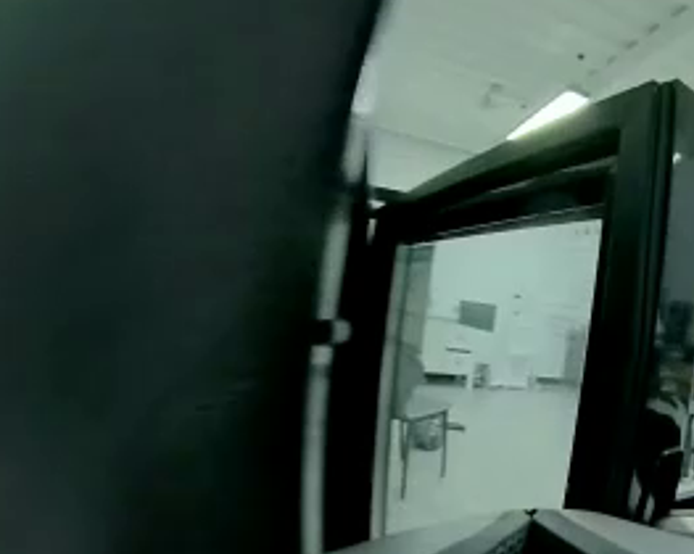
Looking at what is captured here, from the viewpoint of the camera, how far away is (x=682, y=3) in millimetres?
1625

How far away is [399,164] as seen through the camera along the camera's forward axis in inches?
187.91

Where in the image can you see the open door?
(645, 304)

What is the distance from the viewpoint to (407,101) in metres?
4.401

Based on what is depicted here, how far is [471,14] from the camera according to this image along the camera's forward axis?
2.629m

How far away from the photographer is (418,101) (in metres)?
4.314

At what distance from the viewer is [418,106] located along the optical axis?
4445mm

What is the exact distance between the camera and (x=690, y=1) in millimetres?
1576

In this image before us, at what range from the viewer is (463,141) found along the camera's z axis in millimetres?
4743
